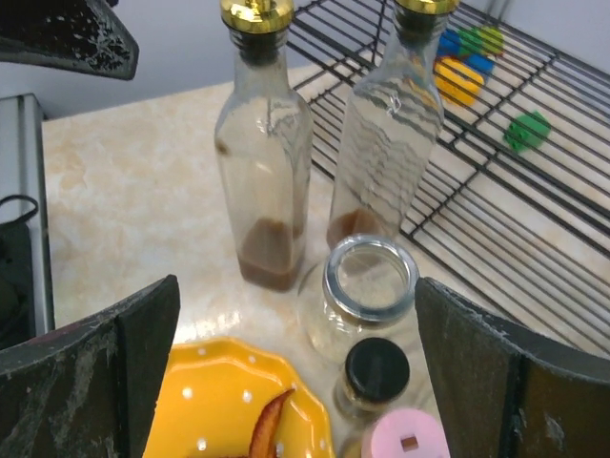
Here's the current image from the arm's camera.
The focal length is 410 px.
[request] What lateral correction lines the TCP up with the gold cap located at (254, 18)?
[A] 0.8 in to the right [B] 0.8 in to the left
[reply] [B]
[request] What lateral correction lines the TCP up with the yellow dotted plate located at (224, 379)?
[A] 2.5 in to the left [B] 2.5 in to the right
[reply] [A]
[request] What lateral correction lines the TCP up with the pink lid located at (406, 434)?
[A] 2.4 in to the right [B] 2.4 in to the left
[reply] [A]
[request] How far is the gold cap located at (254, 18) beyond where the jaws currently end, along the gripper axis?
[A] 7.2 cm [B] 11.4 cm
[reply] [B]
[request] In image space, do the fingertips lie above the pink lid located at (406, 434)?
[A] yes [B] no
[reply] [A]
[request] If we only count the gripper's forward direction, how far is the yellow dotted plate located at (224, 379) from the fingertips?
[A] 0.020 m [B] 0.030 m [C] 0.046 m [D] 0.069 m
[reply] [C]
